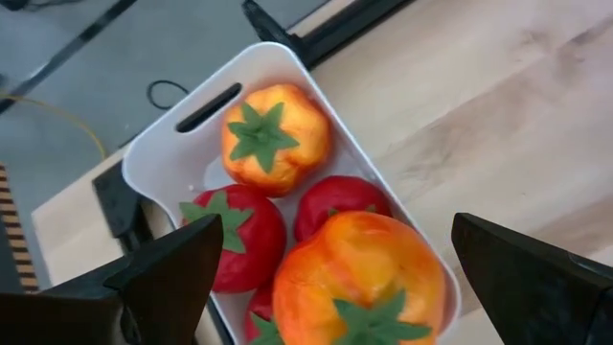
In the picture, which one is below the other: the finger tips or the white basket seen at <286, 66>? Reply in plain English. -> In the picture, the finger tips are below the white basket seen at <286, 66>.
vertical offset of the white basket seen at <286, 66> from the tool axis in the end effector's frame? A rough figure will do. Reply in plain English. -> The up/down move of the end effector in its own frame that lines it up with the white basket seen at <286, 66> is 5 centimeters up.
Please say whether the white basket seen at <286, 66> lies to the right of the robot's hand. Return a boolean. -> False
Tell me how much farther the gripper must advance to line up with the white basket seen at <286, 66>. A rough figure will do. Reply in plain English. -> Moving straight along its axis, the tool tip reaches the level of the white basket seen at <286, 66> after 12 centimeters.
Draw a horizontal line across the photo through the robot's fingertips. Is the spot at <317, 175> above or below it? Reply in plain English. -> The spot at <317, 175> appears above the robot's fingertips in the photo.
